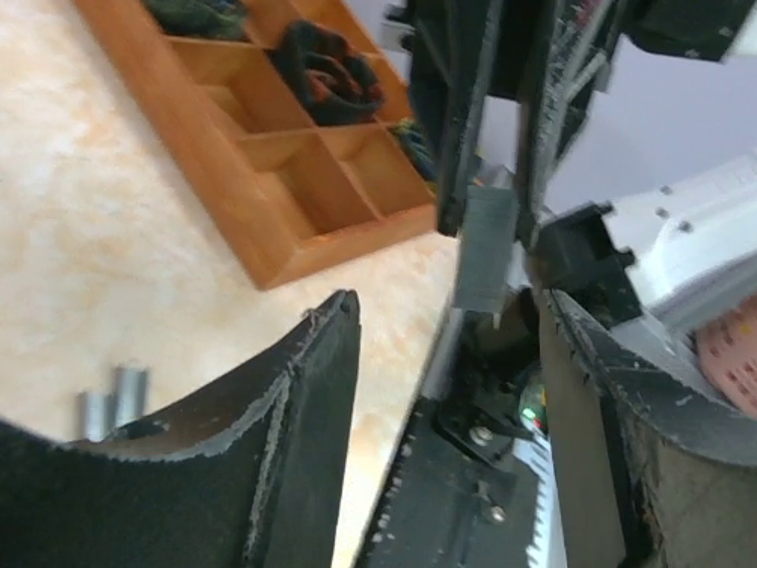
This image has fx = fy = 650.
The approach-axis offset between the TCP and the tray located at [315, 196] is 10 inches.
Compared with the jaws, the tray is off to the left.
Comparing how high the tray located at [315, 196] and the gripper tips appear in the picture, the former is higher.
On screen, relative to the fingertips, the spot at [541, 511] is lower.
